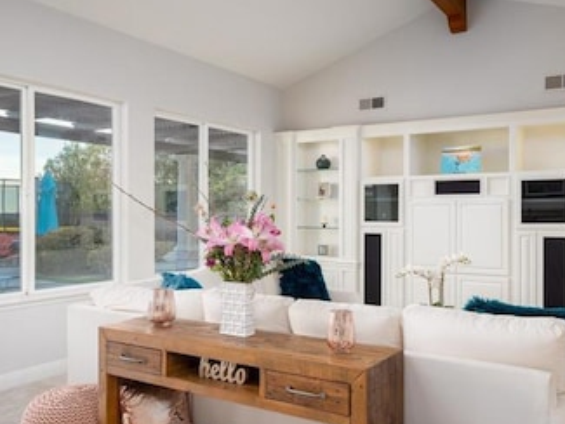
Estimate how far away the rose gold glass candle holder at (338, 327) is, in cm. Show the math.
Opposite edges: (341, 307), (340, 352)
Actual size ≈ 18.1 cm
Size in the image = √((341 - 340)² + (352 - 307)²) = 45 px
Focal length ≈ 580 px
Distance from the camera = focal length × actual size / size in the image = 580 × 18.1 / 45 = 233.3 cm
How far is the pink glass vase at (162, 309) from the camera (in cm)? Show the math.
Opposite edges: (161, 287), (161, 327)
Actual size ≈ 19.5 cm
Size in the image = 327 - 287 = 40 px
Distance from the camera = focal length × actual size / size in the image = 580 × 19.5 / 40 = 282.8 cm
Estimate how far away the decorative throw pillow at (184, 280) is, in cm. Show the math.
Opposite edges: (161, 284), (203, 285)
Actual size ≈ 28.1 cm
Size in the image = √((203 - 161)² + (285 - 284)²) = 42 px
Distance from the camera = focal length × actual size / size in the image = 580 × 28.1 / 42 = 388.0 cm
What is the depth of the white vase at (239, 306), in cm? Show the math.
Opposite edges: (239, 282), (236, 337)
Actual size ≈ 24.4 cm
Size in the image = √((239 - 236)² + (337 - 282)²) = 55 px
Distance from the camera = focal length × actual size / size in the image = 580 × 24.4 / 55 = 257.3 cm
